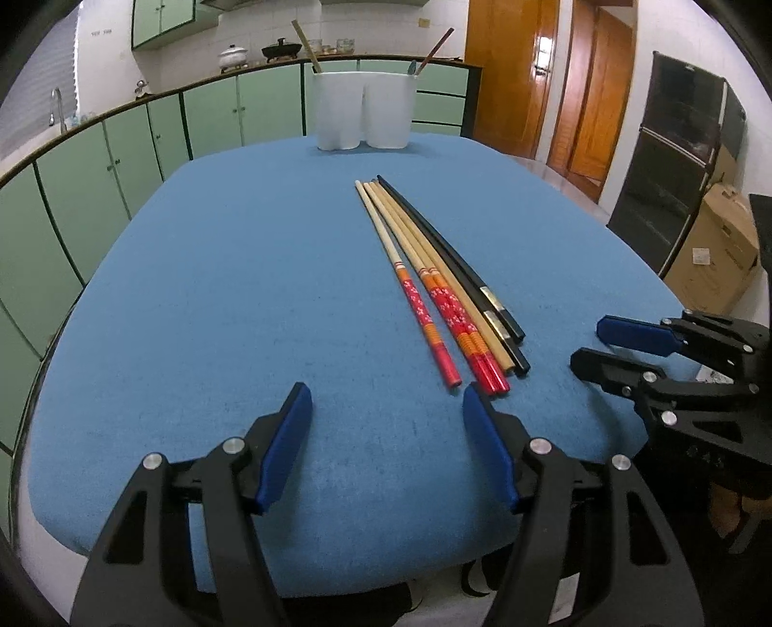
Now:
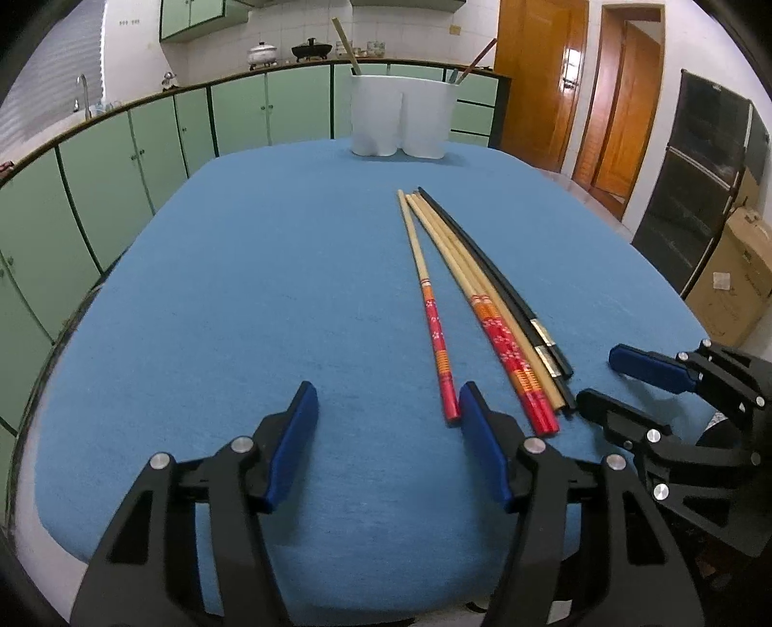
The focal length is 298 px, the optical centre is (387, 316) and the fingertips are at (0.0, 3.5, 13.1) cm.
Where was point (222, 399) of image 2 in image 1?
[212, 395]
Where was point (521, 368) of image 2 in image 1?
[468, 332]
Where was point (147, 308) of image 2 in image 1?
[128, 309]
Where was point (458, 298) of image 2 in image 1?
[408, 273]
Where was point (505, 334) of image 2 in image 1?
[452, 301]
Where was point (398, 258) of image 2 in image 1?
[370, 247]
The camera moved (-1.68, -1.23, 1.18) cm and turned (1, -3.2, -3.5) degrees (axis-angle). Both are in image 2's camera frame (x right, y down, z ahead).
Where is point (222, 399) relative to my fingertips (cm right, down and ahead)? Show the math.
Same point in image 1: (212, 395)
Lens distortion: too large to triangulate
Depth by eye ~ 12.0 cm
Right of the camera ~ -7.8 cm
Down from the camera ~ 3.9 cm
Offset = (right, down, depth) - fingertips = (-7.8, 3.9, 12.0) - (0.0, 3.5, 13.1) = (-7.8, 0.4, -1.1) cm
Would the fingertips close on that exact spot? no
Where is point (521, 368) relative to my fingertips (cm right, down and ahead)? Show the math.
Same point in image 1: (468, 332)
Lens distortion: too large to triangulate
Depth by eye ~ 13.5 cm
Right of the camera ~ 6.6 cm
Down from the camera ~ 2.6 cm
Offset = (right, down, depth) - fingertips = (6.6, 2.6, 13.5) - (0.0, 3.5, 13.1) = (6.6, -0.9, 0.4) cm
Would the fingertips close on that exact spot? no
